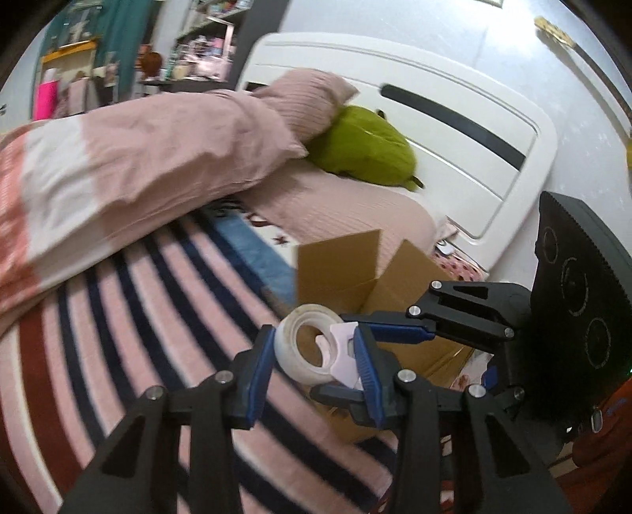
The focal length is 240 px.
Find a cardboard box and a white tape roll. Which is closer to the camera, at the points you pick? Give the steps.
Cardboard box: pixel (336, 275), depth ≈ 26.9 cm
White tape roll: pixel (312, 314), depth ≈ 12.5 cm
Comparison: 12.5 < 26.9
Closer: white tape roll
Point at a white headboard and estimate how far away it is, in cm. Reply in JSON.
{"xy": [486, 147], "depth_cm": 51.0}
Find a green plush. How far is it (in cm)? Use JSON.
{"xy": [363, 147], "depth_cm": 57.7}
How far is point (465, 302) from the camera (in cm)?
12.2
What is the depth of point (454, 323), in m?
0.112
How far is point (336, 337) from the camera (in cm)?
11.8
